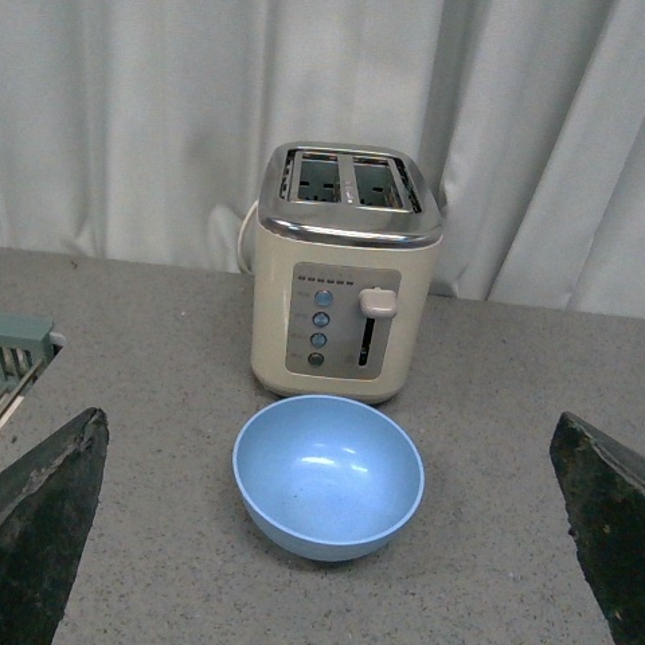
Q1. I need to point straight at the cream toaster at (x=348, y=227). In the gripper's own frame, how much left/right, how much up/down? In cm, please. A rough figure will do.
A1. You'd move 5 cm to the right and 7 cm down.

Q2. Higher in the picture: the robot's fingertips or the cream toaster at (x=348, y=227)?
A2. In the picture, the cream toaster at (x=348, y=227) appears higher than the robot's fingertips.

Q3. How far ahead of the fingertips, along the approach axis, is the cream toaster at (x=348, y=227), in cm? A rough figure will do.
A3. Approx. 31 cm.

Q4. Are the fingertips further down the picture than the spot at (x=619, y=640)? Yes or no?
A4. No.

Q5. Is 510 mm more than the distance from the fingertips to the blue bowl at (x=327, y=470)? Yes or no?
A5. Yes.

